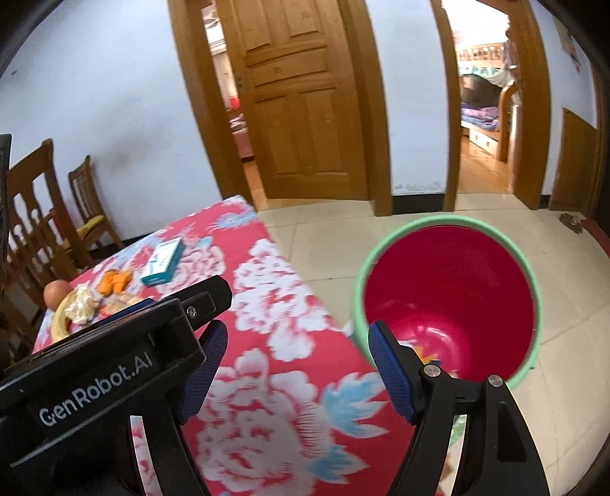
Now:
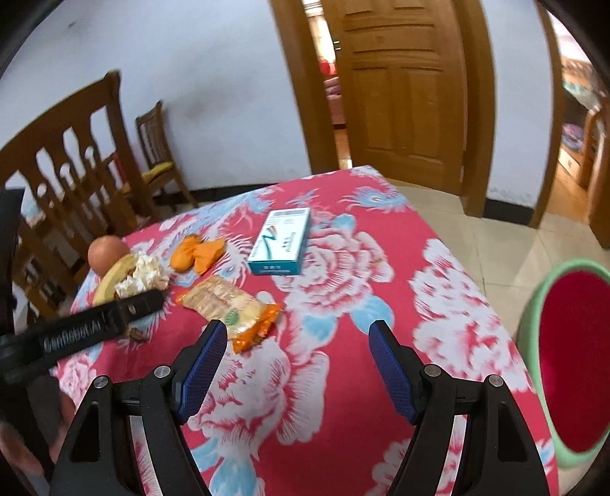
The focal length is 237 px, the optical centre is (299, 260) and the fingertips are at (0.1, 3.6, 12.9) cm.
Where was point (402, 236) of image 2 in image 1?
[240, 242]
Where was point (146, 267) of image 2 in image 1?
[83, 293]
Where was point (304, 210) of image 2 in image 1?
[177, 239]
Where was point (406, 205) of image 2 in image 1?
[252, 220]
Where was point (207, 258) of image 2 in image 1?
[120, 282]
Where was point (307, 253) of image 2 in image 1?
[177, 267]
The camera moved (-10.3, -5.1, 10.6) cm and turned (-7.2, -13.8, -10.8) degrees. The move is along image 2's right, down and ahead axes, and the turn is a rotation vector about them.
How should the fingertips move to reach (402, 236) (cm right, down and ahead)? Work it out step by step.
Same point in image 1: (240, 242)
Lens distortion: too large to triangulate
Depth by eye ≈ 23.0 cm
Right of the camera ≈ 10.8 cm
Down from the camera ≈ -2.5 cm
Offset = (right, down, depth) - fingertips = (10.8, -2.5, 23.0) - (0.1, 3.6, 12.9) = (10.7, -6.1, 10.1) cm
Between the fingers? no
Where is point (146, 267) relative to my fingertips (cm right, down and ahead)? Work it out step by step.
Same point in image 1: (83, 293)
Lens distortion: too large to triangulate
Depth by eye ≈ 22.5 cm
Right of the camera ≈ -17.1 cm
Down from the camera ≈ 0.7 cm
Offset = (right, down, depth) - fingertips = (-17.1, 0.7, 22.5) - (0.1, 3.6, 12.9) = (-17.2, -2.9, 9.6) cm
Between the fingers? no
